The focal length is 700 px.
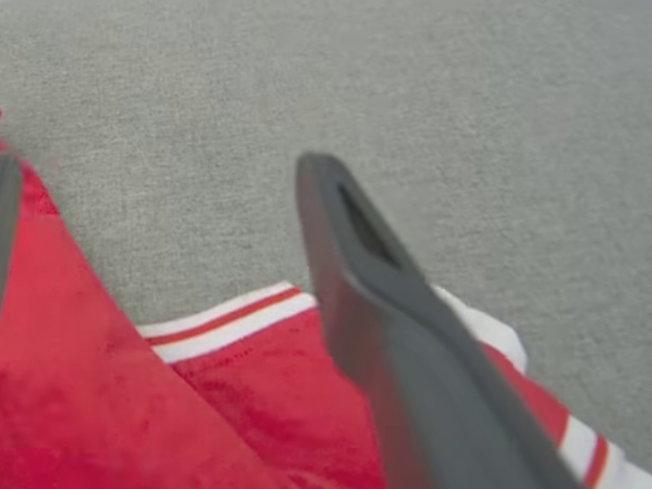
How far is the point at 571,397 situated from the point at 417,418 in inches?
6.79

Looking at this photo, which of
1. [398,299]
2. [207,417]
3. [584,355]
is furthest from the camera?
[584,355]

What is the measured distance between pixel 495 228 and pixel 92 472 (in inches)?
6.60

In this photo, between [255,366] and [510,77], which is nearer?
[255,366]

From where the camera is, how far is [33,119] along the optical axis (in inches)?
12.07

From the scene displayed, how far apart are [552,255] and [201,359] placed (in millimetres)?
130

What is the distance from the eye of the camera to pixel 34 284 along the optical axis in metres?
0.217

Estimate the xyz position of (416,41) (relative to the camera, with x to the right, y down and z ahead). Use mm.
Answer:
(46, -104, 365)

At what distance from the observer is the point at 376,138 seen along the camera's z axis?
31.0 centimetres

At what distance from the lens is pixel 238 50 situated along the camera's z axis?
356 mm

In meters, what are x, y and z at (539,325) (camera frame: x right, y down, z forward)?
(0.066, 0.024, 0.253)

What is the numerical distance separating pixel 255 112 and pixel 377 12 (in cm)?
11.7

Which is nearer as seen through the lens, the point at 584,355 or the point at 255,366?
the point at 255,366

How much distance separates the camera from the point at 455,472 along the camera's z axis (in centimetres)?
7.3

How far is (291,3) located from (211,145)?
5.52 inches

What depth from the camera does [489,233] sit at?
0.276 m

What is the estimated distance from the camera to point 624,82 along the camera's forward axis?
0.349 metres

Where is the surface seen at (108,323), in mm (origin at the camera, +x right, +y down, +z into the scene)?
(-67, 25, 213)

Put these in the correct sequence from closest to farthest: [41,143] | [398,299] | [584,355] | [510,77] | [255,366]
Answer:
[398,299]
[255,366]
[584,355]
[41,143]
[510,77]

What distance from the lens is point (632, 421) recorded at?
23.4cm

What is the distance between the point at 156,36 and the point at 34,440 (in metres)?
0.248

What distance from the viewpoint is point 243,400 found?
21.3cm

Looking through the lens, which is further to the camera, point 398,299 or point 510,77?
point 510,77
